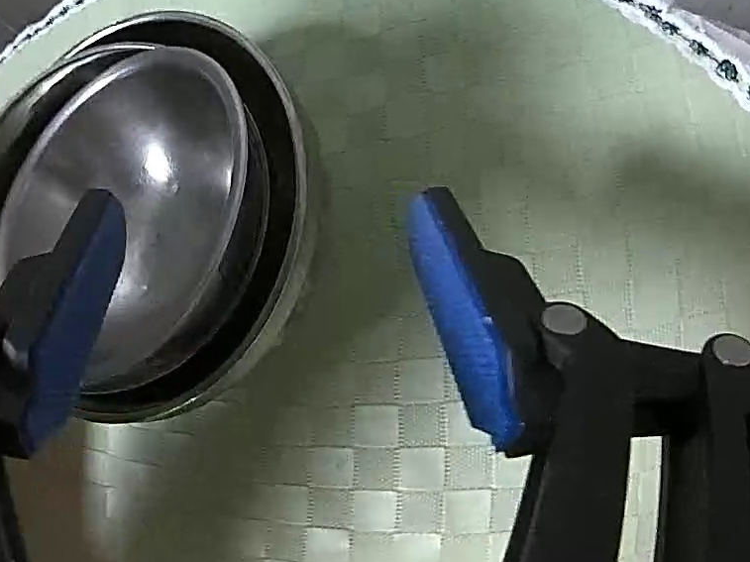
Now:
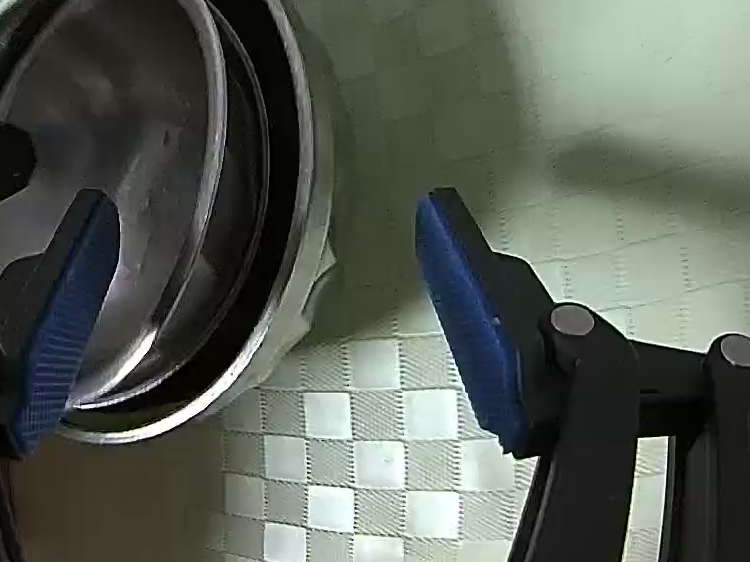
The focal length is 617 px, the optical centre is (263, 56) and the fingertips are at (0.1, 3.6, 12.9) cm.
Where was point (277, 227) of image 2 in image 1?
[272, 258]
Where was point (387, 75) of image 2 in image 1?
[356, 153]
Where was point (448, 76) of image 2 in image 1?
[406, 158]
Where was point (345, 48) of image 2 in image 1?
[326, 126]
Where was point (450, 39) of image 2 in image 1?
[411, 128]
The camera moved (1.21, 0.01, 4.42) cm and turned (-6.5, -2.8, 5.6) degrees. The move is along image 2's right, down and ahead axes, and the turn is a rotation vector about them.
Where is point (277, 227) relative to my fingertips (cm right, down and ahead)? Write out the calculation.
In image 1: (272, 258)
Lens distortion: too large to triangulate
Depth ≈ 13.1 cm
Right of the camera = (x - centre x) × depth / focal length = (277 - 263) × 13.1 / 617 = 0.3 cm
Down from the camera = (y - centre y) × depth / focal length = (227 - 56) × 13.1 / 617 = 3.6 cm
From the fingertips = (right, down, depth) - fingertips = (0.3, 3.6, 13.1) - (0.1, 3.6, 12.9) = (0.2, 0.0, 0.2) cm
Between the fingers? yes
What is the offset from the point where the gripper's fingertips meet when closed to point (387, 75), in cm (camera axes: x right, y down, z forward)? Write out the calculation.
In image 1: (356, 153)
Lens distortion: small
Corrected for the turn = (356, 153) rotated by (6.5, 2.8, -5.6) degrees = (392, 72)
Disparity in x = 392 - 387 = 5 px, too small to triangulate
Depth ≈ 18.9 cm
Right of the camera = (x - centre x) × depth / focal length = (387 - 263) × 18.9 / 617 = 3.8 cm
Down from the camera = (y - centre y) × depth / focal length = (75 - 56) × 18.9 / 617 = 0.6 cm
From the fingertips = (right, down, depth) - fingertips = (3.8, 0.6, 18.9) - (0.1, 3.6, 12.9) = (3.7, -3.0, 6.0) cm
Between the fingers? no
